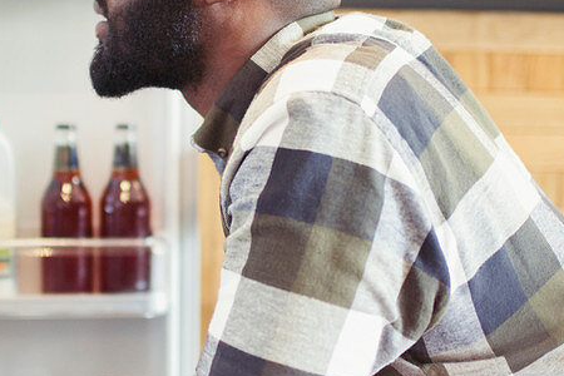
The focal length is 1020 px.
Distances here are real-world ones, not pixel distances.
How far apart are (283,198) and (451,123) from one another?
0.54 feet

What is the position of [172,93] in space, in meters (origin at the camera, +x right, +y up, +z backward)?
(-0.15, 0.13, -1.42)

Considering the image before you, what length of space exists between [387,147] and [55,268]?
84cm

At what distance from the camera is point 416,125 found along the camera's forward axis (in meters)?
0.73

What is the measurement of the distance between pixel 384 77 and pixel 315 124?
0.08 m

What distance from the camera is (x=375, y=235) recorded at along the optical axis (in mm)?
679

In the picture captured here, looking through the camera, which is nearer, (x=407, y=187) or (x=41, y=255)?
(x=407, y=187)

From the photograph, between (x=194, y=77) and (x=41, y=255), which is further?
(x=41, y=255)

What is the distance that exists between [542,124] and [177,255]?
750 mm

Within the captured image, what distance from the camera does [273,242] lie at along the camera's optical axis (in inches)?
26.4

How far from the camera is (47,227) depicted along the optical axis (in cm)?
146

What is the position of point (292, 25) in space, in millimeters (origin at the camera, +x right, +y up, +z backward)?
(9, 141, -886)

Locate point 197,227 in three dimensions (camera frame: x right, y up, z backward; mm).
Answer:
(-119, -55, -1422)

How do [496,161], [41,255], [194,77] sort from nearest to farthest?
[496,161], [194,77], [41,255]

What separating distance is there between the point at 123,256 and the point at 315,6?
0.62 meters

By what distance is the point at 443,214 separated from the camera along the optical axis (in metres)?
0.73

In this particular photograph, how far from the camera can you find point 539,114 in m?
1.84

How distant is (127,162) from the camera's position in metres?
1.46

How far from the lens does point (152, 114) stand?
59.3 inches

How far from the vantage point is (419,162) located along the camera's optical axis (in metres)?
0.72

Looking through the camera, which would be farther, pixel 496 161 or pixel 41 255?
pixel 41 255

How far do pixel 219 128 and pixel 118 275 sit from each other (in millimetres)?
599

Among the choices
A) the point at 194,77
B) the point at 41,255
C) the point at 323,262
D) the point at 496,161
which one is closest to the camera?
the point at 323,262
